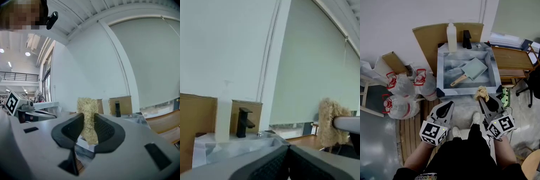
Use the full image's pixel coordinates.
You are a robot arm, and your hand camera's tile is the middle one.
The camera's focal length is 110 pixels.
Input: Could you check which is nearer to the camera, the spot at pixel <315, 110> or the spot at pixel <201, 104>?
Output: The spot at pixel <201, 104>
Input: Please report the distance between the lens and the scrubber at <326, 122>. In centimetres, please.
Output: 16.8 cm
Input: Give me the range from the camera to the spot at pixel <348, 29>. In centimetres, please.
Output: 187.6 cm
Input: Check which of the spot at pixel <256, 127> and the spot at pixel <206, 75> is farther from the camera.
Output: The spot at pixel <256, 127>
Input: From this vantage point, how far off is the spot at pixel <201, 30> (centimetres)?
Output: 57.4 cm
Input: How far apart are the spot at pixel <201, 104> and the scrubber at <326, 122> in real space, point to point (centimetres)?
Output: 63.8 cm
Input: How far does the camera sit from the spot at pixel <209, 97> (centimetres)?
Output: 60.9 cm
